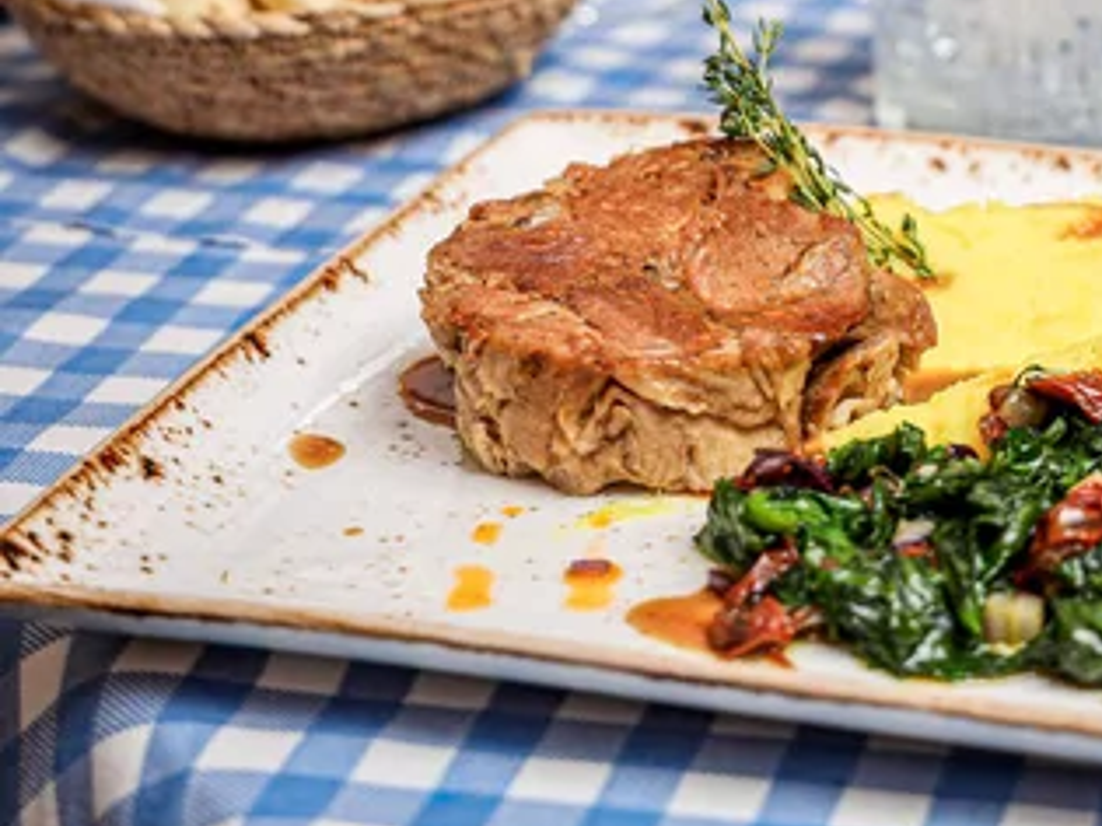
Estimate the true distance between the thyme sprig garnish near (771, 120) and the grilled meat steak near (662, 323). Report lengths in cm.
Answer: 8.0 cm
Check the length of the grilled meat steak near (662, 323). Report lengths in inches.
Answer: 4.1 in
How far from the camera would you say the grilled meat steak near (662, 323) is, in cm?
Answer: 89.4 cm
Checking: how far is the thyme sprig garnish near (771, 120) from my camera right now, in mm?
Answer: 962 mm
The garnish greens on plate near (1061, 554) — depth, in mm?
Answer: 841 mm
